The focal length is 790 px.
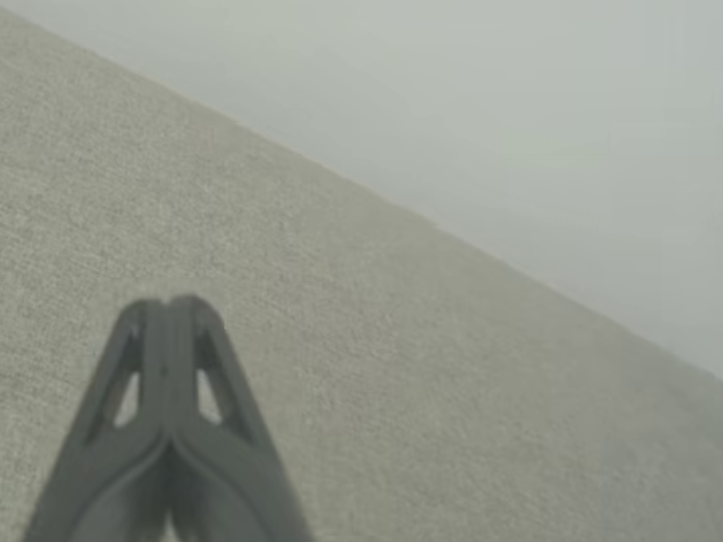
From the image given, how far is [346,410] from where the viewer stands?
307 millimetres

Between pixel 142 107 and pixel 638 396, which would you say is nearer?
pixel 142 107

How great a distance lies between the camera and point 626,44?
670 mm

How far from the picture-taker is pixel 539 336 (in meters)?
0.472

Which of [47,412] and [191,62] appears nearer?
[47,412]

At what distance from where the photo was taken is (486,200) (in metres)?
0.738

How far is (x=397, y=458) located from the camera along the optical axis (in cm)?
30.5

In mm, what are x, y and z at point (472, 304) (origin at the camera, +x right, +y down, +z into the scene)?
(57, 17, 451)

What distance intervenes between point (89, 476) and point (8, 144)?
0.274 meters

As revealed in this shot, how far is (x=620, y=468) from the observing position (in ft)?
1.335

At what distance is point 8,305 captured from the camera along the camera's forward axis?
0.790 feet

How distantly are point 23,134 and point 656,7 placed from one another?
1.691 ft

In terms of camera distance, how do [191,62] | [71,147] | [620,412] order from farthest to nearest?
1. [191,62]
2. [620,412]
3. [71,147]

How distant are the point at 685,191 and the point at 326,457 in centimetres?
57.4

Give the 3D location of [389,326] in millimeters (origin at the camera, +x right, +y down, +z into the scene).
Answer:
(11, 25, 375)

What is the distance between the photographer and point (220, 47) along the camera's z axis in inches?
24.48

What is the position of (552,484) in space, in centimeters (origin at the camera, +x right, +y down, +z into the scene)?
(7.8, 9.0, 35.9)

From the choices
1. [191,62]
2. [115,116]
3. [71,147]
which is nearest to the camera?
[71,147]

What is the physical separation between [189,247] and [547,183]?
47.1cm

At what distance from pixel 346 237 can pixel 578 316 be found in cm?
18.7

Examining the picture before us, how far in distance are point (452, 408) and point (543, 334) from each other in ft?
0.449

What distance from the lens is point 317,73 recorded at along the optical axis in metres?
0.645

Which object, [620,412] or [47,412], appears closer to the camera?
[47,412]
